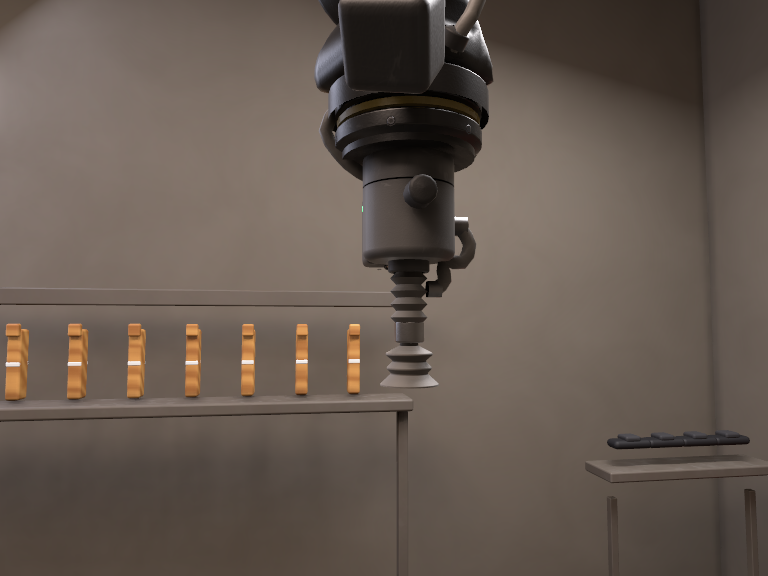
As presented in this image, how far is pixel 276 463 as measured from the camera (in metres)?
1.840

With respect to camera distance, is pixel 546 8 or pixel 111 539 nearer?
pixel 111 539

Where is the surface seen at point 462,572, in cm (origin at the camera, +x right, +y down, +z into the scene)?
(27.9, 101.1, 191.8)

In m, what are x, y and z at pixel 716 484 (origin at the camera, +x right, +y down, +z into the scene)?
(1.294, 0.765, 2.101)

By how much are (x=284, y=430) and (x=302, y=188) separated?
33.30 inches

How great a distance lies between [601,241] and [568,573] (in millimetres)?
1243

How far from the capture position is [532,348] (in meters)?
2.015

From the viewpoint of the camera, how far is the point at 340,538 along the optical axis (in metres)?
1.858

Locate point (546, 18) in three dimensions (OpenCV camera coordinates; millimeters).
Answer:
(636, -1055, 2113)

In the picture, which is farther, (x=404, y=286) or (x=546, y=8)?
(x=546, y=8)

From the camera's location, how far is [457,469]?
194.0 centimetres

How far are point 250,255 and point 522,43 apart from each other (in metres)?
1.320

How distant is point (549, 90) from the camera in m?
2.095

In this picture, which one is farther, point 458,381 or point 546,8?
point 546,8

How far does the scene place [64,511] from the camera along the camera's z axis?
1725 millimetres

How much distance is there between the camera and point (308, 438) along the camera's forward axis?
6.111 feet

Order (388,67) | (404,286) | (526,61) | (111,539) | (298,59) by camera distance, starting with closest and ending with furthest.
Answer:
(388,67) < (404,286) < (111,539) < (298,59) < (526,61)

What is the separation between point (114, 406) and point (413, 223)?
4.633ft

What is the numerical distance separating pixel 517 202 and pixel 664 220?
2.022 ft

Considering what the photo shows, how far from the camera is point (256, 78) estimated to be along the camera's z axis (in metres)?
1.915

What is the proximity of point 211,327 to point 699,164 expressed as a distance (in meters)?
1.996

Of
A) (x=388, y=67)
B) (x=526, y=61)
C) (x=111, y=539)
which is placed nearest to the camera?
(x=388, y=67)

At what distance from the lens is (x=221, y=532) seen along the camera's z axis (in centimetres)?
179.7
